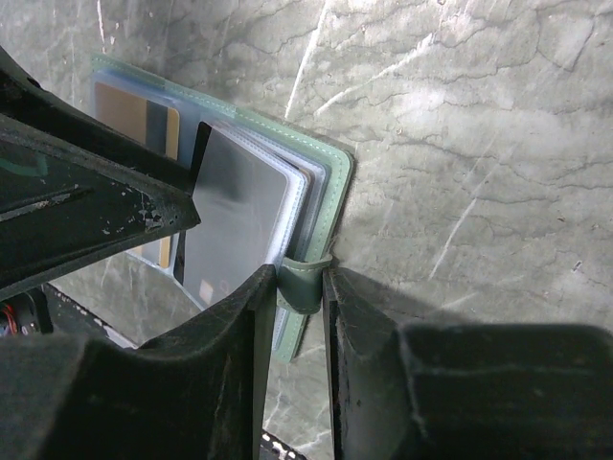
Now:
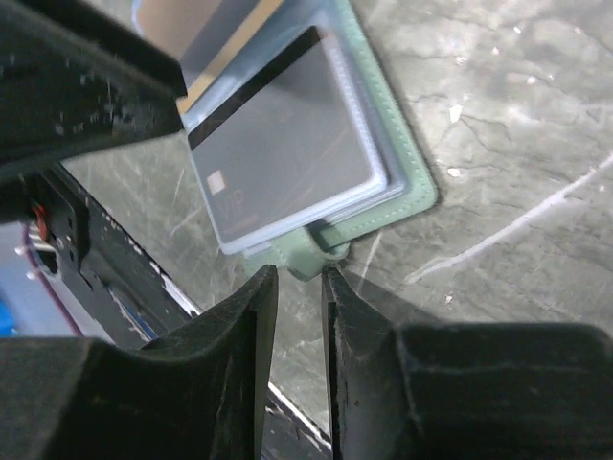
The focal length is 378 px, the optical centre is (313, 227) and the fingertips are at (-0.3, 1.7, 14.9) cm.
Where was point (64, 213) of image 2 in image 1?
[26, 304]
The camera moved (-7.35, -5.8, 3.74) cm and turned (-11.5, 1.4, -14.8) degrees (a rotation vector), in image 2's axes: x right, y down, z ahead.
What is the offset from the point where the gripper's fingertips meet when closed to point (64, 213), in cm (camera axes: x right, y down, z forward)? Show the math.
Match in image 1: (26, 304)
Lens distortion: small
With the camera's turn undone = (26, 304) rotated by (11.5, -1.4, 14.8) degrees = (11, 151)
Shift in y = 151 - 213 = -62 px
Pixels from centre = 151 - 227 = -76 px
Depth = (focal length × move down - pixels from centre × move ahead) / shift = (378 × (-5.8) - (-76) × 3.74) / (-62) = (-2192.4 - (-284.24)) / (-62) = -1908.16 / (-62) = 30.8 cm
Right of the camera ≈ -20.6 cm
Down from the camera ≈ -1.2 cm
Offset = (right, down, depth) - fingertips = (-20.6, -1.2, 30.8) - (-0.3, 1.7, 14.9) = (-20.3, -2.9, 15.9) cm
Between the fingers? no
